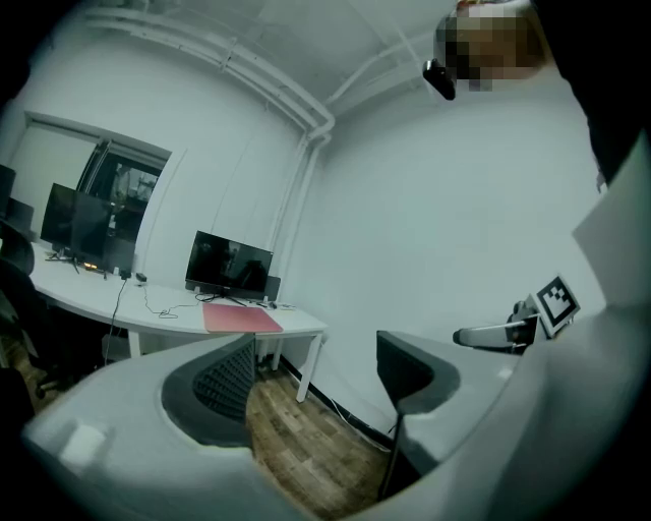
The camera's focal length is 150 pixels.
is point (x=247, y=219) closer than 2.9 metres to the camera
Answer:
yes
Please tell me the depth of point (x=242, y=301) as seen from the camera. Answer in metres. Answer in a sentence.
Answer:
Along the camera's viewing axis, point (x=242, y=301) is 1.20 metres out.
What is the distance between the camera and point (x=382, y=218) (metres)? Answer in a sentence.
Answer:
The camera is separated from point (x=382, y=218) by 1.20 metres.
